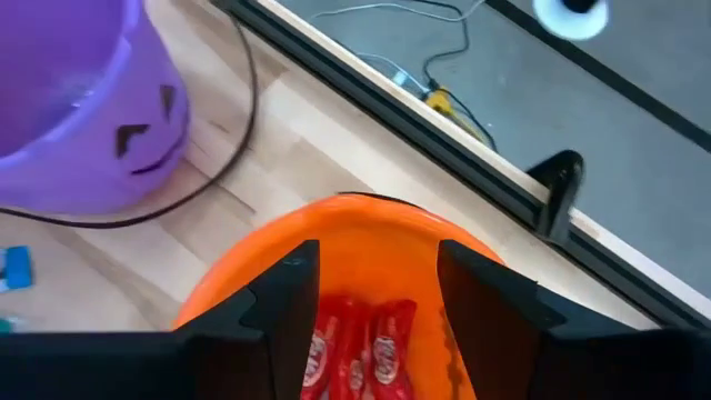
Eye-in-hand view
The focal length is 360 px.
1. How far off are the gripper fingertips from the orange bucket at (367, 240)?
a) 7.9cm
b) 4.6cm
a
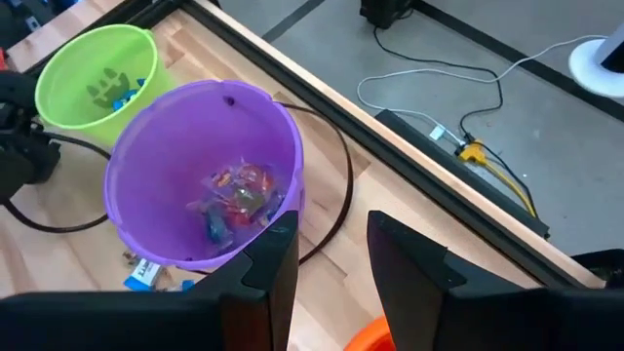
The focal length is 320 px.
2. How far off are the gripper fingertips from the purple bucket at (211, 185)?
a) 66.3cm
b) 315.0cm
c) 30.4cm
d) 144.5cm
c
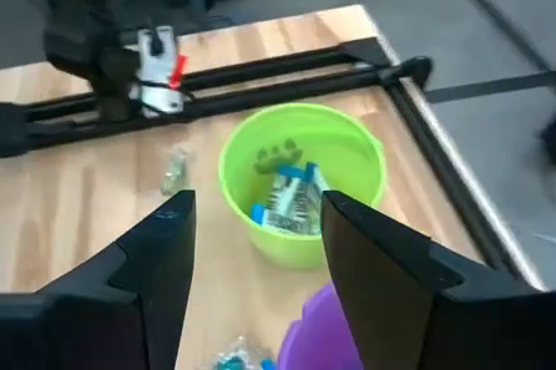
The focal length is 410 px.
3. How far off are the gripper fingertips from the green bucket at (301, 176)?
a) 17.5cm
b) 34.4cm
b
